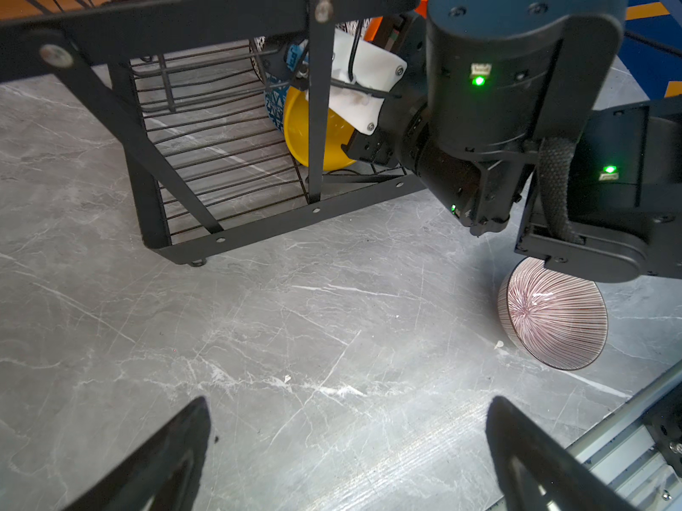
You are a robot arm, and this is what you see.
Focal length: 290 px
Checking point [328, 296] against point [598, 270], the farther from the camera turns out to be point [328, 296].
The distance from the camera to point [351, 443] minus the distance to point [321, 88] comes out to 121mm.
Between point [25, 145] and point [336, 443], the one more in the foreground is point [336, 443].
The distance from the camera to point [591, 325] is 300mm.
The estimated distance from point [321, 88] to point [336, 443] is 296mm.
The segment joining point [328, 296] and point [351, 443] has a length of 141mm.
